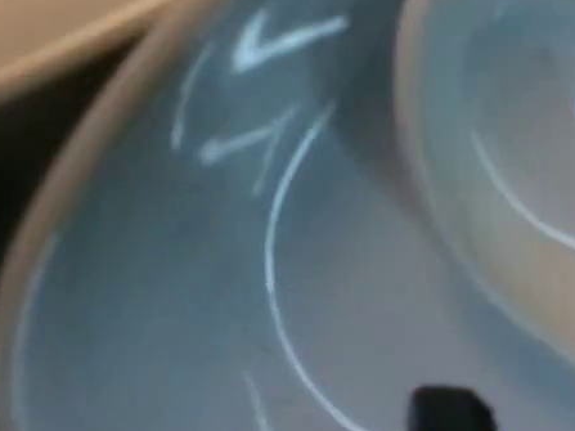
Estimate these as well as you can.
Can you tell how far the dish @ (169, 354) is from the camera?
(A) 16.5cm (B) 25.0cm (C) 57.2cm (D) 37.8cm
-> A
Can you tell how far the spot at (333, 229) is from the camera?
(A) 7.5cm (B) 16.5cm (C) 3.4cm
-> B
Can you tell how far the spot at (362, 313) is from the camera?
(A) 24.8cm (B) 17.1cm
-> B
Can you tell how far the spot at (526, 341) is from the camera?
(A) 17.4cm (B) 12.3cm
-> A
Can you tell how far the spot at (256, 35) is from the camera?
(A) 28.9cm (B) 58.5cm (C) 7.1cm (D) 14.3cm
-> D
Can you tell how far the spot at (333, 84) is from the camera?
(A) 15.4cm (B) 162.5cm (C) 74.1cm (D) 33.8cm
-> A
